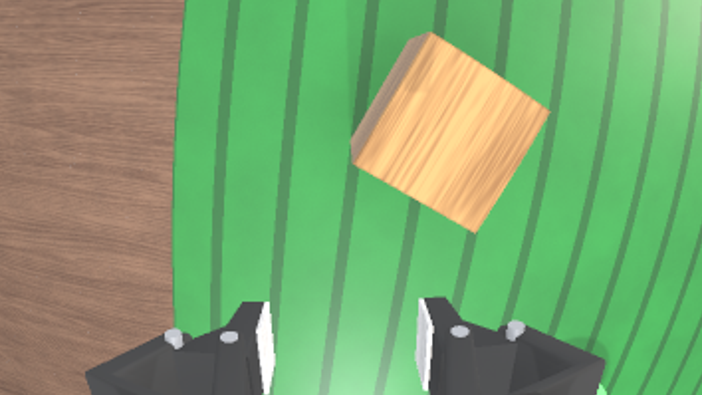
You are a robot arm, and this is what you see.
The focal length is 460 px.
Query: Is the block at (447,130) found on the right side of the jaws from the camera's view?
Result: Yes.
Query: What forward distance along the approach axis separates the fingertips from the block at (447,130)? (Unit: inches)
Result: 2.0 inches.
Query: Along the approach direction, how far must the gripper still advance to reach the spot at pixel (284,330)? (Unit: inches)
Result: 4.4 inches.
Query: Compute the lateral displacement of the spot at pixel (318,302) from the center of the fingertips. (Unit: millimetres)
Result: Left: 13 millimetres.
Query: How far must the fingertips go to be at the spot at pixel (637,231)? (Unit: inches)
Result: 8.4 inches.
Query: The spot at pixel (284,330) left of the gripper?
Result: Yes.
